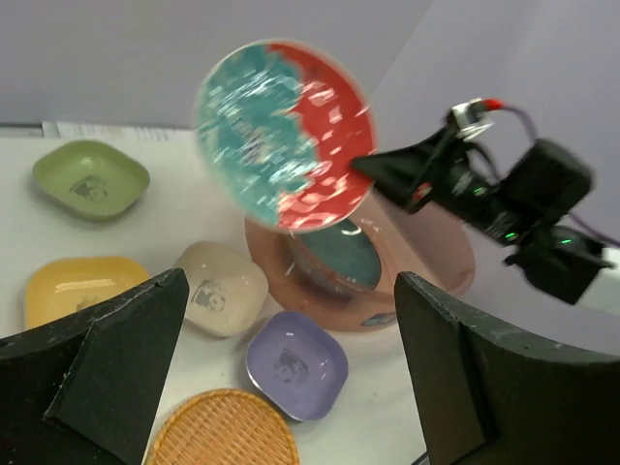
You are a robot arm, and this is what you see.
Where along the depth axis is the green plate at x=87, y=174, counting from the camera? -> 61.5 centimeters.
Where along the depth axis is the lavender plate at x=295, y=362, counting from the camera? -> 57.3 centimeters.
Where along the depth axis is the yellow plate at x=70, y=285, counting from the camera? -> 48.8 centimeters.
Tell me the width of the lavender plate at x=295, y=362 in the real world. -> 14.3 centimeters.
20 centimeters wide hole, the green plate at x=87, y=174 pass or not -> Yes.
